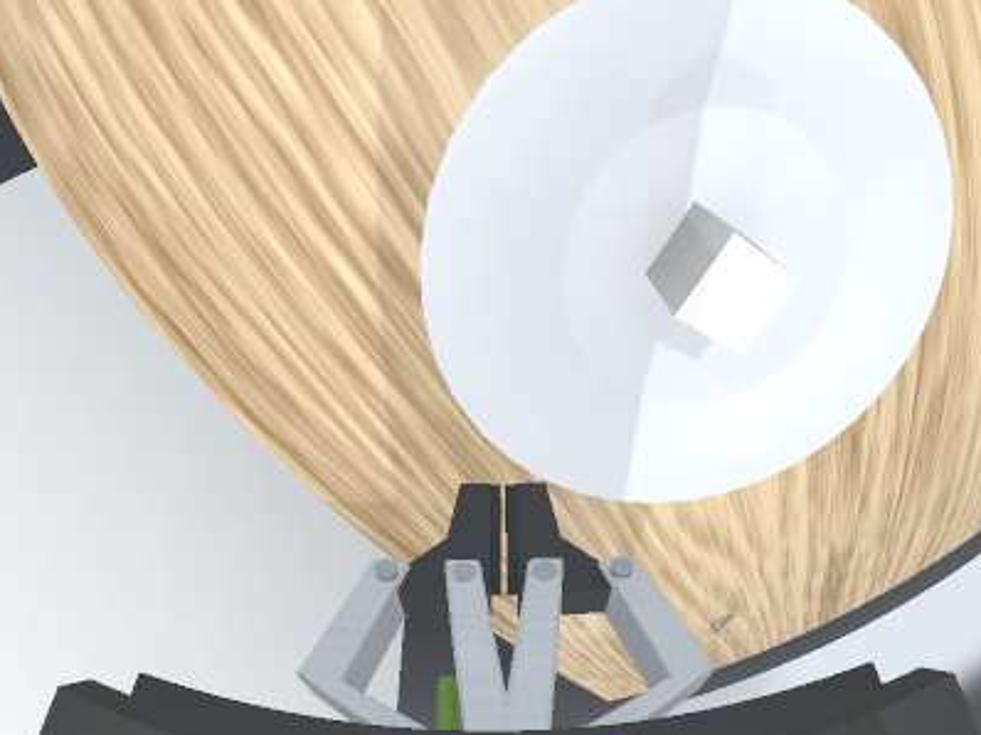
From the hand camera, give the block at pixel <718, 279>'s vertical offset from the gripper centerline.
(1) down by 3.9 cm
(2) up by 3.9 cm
(2)
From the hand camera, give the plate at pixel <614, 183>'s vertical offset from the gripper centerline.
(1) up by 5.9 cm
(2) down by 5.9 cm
(1)
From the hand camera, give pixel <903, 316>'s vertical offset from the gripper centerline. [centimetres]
Up by 1.9 cm.
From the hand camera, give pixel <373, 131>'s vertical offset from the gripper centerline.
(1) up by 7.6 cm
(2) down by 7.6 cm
(1)
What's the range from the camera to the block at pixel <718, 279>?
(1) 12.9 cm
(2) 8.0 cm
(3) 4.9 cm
(1)
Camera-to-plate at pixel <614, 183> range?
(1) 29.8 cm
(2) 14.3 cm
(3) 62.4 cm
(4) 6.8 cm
(2)
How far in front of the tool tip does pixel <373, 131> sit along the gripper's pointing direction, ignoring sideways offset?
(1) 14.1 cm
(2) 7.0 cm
(2)
